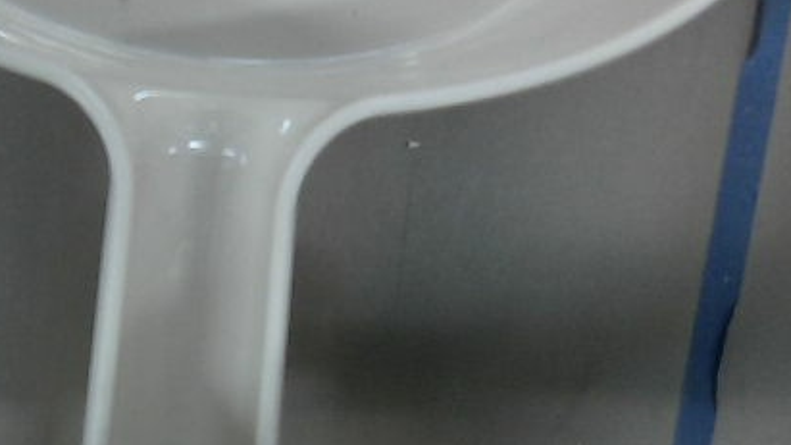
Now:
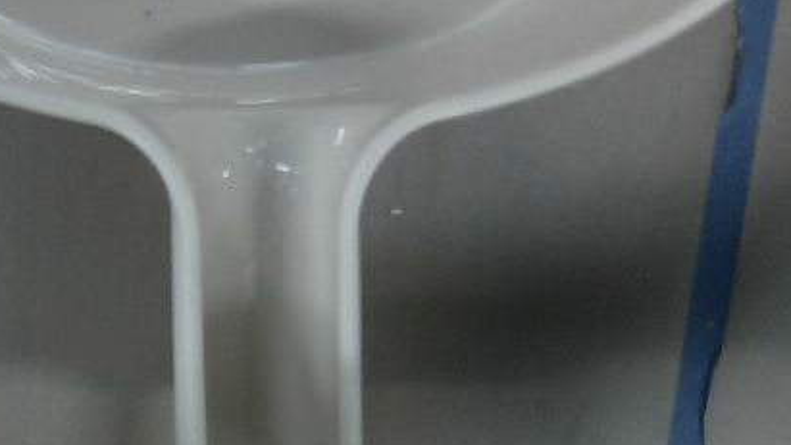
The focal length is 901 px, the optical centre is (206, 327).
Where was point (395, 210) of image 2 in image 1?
[411, 143]
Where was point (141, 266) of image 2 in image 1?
hidden
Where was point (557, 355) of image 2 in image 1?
[570, 302]
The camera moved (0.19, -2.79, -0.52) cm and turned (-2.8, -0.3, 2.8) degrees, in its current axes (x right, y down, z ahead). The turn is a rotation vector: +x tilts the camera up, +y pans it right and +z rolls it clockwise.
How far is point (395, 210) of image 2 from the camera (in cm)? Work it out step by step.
Same point in image 1: (411, 143)
Lens distortion: small
Corrected for the turn = (411, 143) rotated by (2.8, 0.3, -2.8) degrees = (408, 86)
Shift in y = 86 - 210 = -124 px
Pixels from centre = 86 - 327 = -241 px
Depth = (focal length * move down - pixels from centre * move ahead) / shift = (901 * (-2.79) - (-241) * (-0.52)) / (-124) = (-2513.79 - 125.32) / (-124) = -2639.11 / (-124) = 21.3 cm
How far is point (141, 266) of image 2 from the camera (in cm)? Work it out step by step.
Same point in image 1: hidden, so can't triangulate
Depth ≈ 21.5 cm
